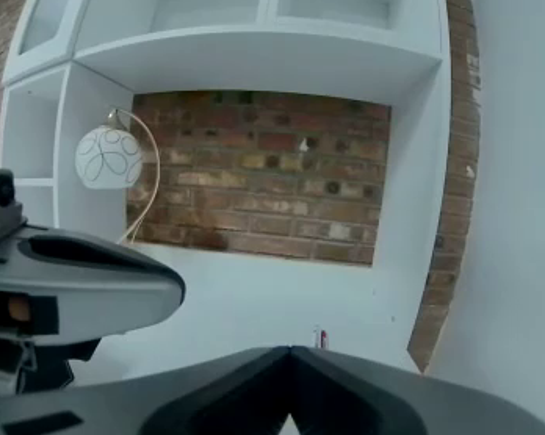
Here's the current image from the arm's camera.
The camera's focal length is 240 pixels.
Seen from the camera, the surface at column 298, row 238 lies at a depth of 66cm.
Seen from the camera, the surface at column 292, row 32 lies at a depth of 31cm.
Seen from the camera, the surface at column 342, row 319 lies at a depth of 45cm.
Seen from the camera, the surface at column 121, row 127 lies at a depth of 42cm.
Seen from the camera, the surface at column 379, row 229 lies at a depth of 55cm.
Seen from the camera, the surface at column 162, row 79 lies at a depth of 50cm.
